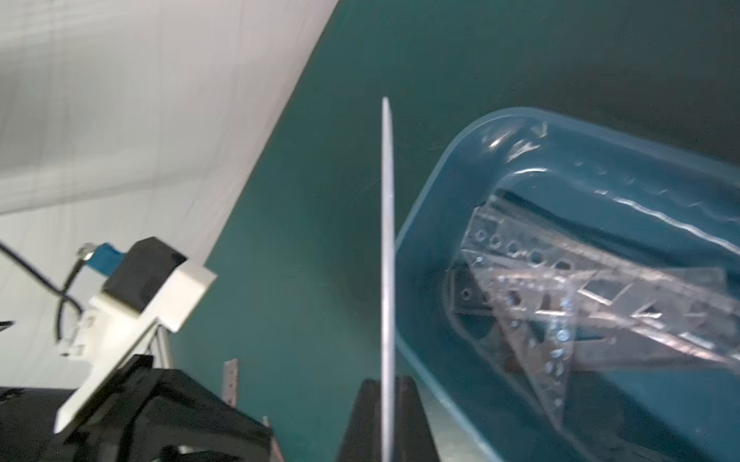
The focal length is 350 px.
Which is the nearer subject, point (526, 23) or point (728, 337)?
point (728, 337)

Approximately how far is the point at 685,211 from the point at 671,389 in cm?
9.3

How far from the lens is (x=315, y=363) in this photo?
0.37 metres

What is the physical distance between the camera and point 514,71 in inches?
11.95

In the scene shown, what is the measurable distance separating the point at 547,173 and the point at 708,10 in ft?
0.45

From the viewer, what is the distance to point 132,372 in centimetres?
20.7

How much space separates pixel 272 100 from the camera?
1.795ft

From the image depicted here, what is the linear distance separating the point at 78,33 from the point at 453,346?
512 mm

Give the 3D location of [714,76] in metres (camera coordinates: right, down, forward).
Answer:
(0.214, -0.090, 0.213)

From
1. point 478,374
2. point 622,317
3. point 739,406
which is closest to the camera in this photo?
point 739,406

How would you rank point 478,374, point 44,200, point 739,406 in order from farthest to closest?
point 44,200 > point 478,374 > point 739,406

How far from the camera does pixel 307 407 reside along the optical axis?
369 millimetres

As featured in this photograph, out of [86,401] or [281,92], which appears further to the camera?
[281,92]

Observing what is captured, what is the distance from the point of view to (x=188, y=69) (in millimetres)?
467

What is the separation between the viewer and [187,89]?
478mm

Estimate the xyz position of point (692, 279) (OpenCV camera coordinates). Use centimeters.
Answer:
(17.7, 2.4, 19.6)

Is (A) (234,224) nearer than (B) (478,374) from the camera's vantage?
No

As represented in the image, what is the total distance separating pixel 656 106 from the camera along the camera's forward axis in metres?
0.23

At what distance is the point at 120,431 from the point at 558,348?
0.824ft

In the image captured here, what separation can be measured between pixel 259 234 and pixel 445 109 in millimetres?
307

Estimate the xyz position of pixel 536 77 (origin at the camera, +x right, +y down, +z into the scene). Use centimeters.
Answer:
(14.0, -12.1, 28.9)

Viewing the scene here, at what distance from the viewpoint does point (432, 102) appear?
0.36 meters

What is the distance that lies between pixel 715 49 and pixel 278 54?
0.49 metres
